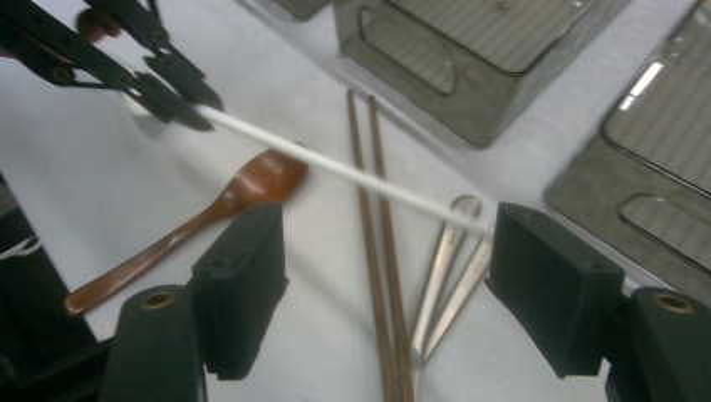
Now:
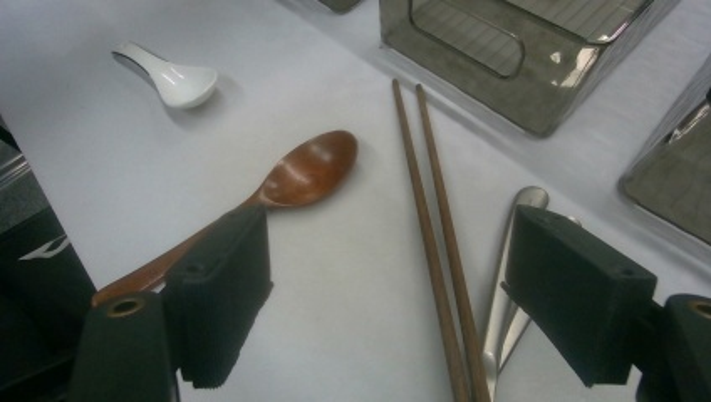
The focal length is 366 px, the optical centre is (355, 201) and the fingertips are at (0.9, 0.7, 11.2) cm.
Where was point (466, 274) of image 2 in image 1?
[401, 276]
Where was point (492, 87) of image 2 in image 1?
[435, 102]
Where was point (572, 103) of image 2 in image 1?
[503, 119]
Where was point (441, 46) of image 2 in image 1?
[390, 61]
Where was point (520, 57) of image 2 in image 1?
[455, 79]
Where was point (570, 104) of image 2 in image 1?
[502, 121]
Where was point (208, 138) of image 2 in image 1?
[174, 147]
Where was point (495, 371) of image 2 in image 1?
[420, 362]
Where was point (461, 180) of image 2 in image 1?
[404, 189]
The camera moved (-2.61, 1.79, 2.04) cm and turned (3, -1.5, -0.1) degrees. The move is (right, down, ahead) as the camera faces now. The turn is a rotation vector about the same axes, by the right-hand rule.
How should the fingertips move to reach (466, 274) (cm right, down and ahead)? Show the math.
Same point in image 1: (401, 276)
Lens distortion: small
Without the rotation = (401, 276) rotated by (-3, 1.5, 0.1) degrees = (411, 297)
Shift in x = 411 - 466 = -55 px
Pixels from centre = 411 - 355 = 56 px
Depth = (focal length × move right - pixels from centre × move ahead) / shift = (366 × (-2.61) - 56 × 2.04) / (-55) = (-955.26 - 114.24) / (-55) = -1069.5 / (-55) = 19.4 cm
Right of the camera = (x - centre x) × depth / focal length = (466 - 355) × 19.4 / 366 = 5.9 cm
Down from the camera = (y - centre y) × depth / focal length = (274 - 201) × 19.4 / 366 = 3.9 cm
From the fingertips = (right, down, depth) - fingertips = (5.9, 3.9, 19.4) - (0.9, 0.7, 11.2) = (5.0, 3.2, 8.2) cm
Between the fingers? no
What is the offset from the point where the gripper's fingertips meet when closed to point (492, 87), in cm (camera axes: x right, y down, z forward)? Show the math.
Same point in image 1: (435, 102)
Lens distortion: small
Without the rotation = (435, 102) rotated by (-3, 1.5, 0.1) degrees = (444, 122)
Shift in x = 444 - 492 = -48 px
Pixels from centre = 444 - 355 = 89 px
Depth = (focal length × move right - pixels from centre × move ahead) / shift = (366 × (-2.61) - 89 × 2.04) / (-48) = (-955.26 - 181.56) / (-48) = -1136.82 / (-48) = 23.7 cm
Right of the camera = (x - centre x) × depth / focal length = (492 - 355) × 23.7 / 366 = 8.9 cm
Down from the camera = (y - centre y) × depth / focal length = (87 - 201) × 23.7 / 366 = -7.4 cm
From the fingertips = (right, down, depth) - fingertips = (8.9, -7.4, 23.7) - (0.9, 0.7, 11.2) = (8.0, -8.1, 12.5) cm
Between the fingers? no
